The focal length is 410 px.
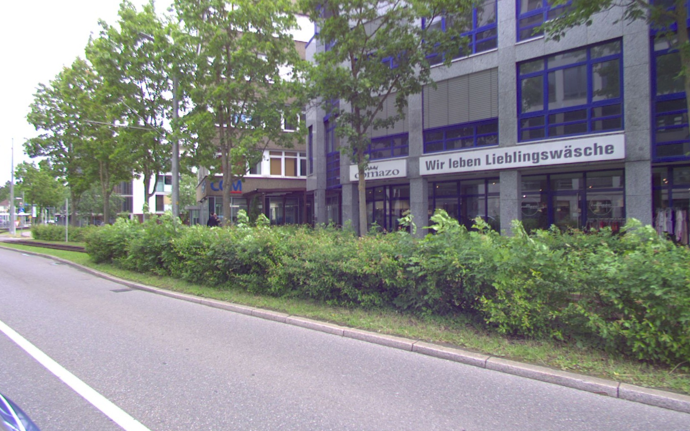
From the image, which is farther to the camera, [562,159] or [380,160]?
[380,160]

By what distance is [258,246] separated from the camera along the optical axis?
789cm

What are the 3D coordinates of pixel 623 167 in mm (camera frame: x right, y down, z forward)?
(9796, -1623, 14577)

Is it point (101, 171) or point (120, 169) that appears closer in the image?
point (101, 171)

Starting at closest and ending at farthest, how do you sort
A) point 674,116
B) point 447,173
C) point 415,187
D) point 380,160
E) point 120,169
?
point 674,116
point 447,173
point 415,187
point 380,160
point 120,169

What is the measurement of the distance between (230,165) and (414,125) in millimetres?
8254

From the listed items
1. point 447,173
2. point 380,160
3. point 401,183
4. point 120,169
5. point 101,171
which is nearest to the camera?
point 447,173

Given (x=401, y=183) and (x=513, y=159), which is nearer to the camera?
(x=513, y=159)

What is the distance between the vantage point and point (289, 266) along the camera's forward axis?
23.6 ft

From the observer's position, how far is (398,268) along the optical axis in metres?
5.91

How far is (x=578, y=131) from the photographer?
13274mm

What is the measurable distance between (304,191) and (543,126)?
14.4 metres

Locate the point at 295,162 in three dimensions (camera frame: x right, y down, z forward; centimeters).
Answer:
(-416, -428, 3474)

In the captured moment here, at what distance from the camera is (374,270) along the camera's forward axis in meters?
6.00

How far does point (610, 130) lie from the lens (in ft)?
41.7

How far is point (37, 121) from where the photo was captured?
31305 mm

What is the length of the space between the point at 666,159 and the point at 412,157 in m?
8.26

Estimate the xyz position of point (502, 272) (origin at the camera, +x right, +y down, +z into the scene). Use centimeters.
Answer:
(194, 68, 512)

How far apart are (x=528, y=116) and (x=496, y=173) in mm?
2679

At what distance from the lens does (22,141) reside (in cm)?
3220

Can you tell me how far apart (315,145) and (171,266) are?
46.3 feet

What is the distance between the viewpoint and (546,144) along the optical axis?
13.6 metres

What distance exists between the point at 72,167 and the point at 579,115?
3284 cm
